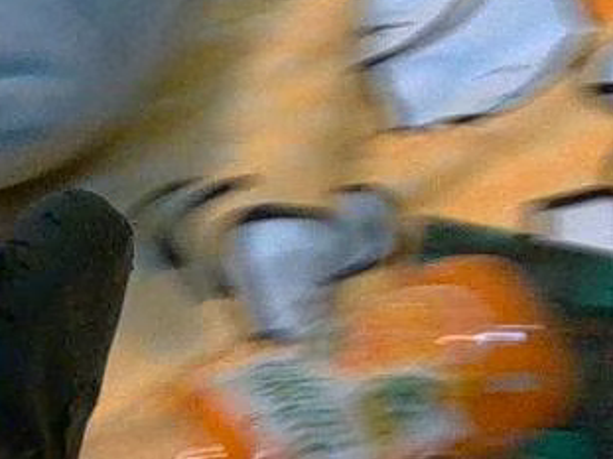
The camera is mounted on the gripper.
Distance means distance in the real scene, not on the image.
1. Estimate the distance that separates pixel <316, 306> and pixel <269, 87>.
3.6in
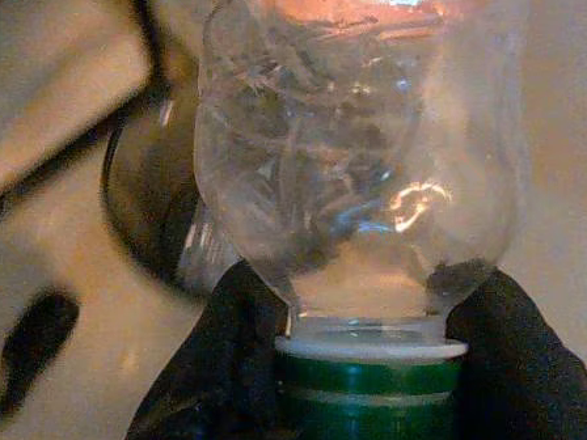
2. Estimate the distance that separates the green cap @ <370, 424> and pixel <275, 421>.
0.5in
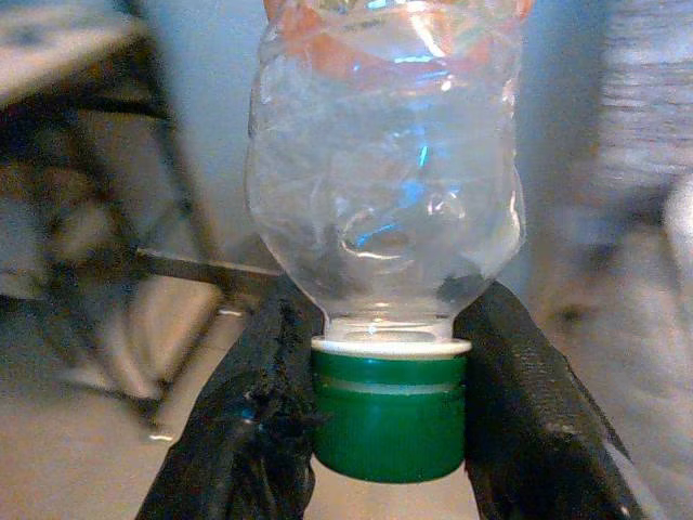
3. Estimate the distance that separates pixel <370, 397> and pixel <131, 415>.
39.8in
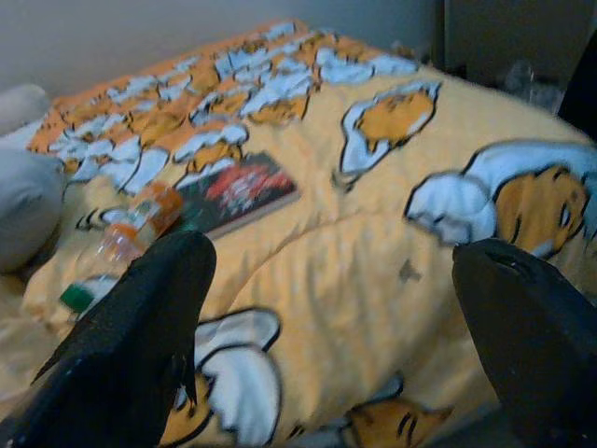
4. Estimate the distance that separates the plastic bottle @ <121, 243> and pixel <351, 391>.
12.3in
